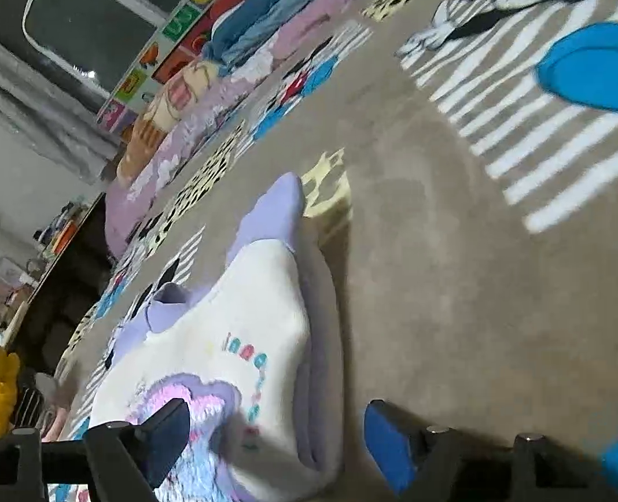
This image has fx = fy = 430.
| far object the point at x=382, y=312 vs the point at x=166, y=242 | point at x=166, y=242 |
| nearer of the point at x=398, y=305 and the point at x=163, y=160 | point at x=398, y=305 |
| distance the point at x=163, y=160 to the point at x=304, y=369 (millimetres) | 1312 |
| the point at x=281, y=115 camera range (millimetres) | 593 |
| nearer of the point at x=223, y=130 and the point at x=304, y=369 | point at x=304, y=369 |
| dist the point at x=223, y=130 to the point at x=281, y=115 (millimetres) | 531 |
